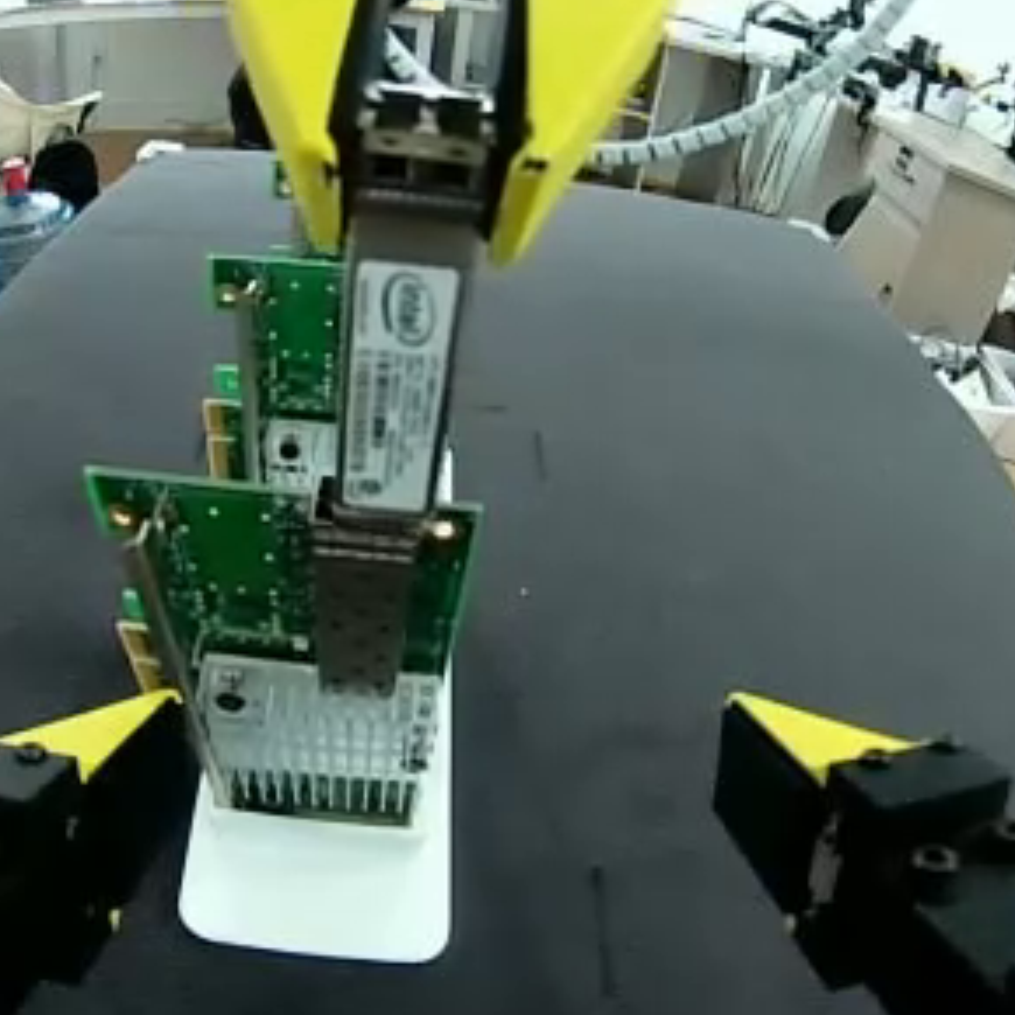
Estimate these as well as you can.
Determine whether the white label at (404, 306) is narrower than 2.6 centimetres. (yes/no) Yes.
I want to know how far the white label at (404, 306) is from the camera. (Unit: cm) 9.4 centimetres.
